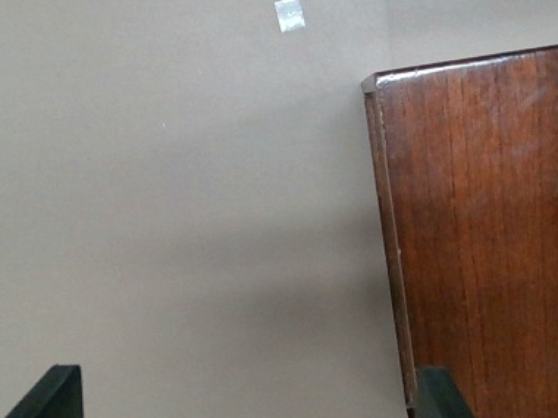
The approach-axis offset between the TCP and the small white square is 40.3 centimetres.
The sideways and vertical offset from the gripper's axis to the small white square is 1.3 centimetres to the right and 17.6 centimetres up.
